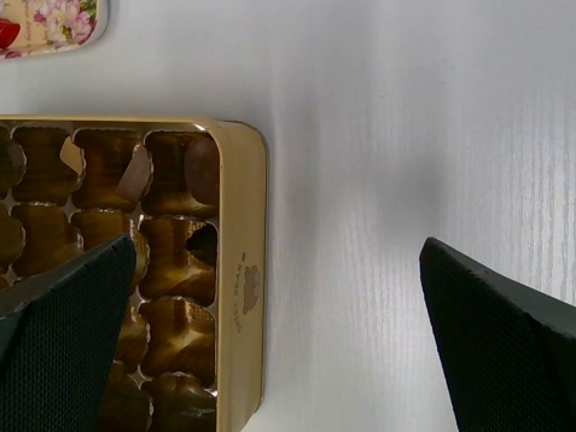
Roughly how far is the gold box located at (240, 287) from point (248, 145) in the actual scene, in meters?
0.073
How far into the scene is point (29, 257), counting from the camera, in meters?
0.276
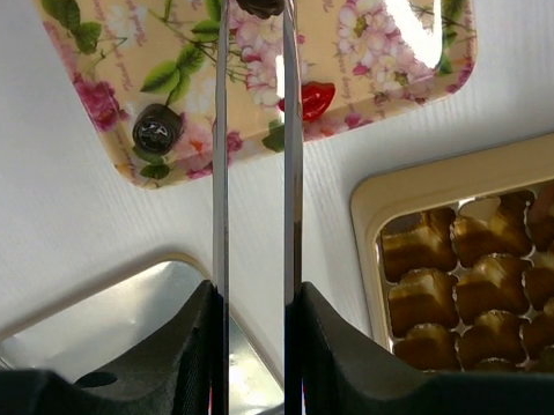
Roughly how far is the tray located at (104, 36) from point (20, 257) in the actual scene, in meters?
0.159
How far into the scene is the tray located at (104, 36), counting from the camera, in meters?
0.248
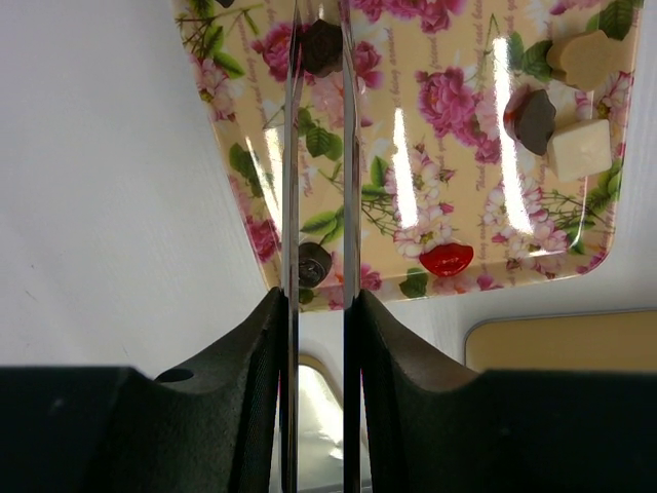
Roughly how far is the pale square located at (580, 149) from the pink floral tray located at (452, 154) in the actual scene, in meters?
0.064
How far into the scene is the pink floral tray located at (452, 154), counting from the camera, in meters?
0.228
